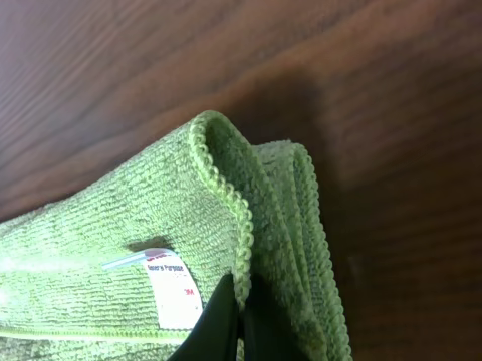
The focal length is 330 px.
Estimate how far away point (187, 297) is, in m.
0.122
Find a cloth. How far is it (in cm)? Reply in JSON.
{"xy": [47, 292], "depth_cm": 17.4}
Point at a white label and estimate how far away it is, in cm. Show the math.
Pixel: (179, 304)
Edge pixels: (163, 250), (184, 328)
Size in pixels = √((184 − 163)² + (328 − 250)²) = 81 px
True size ≈ 3.1 cm
Distance from the camera = focal length × true size / size in pixels = 330 × 3.1 / 81 = 12.6 cm
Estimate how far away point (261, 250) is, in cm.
9.0
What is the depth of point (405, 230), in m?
0.087
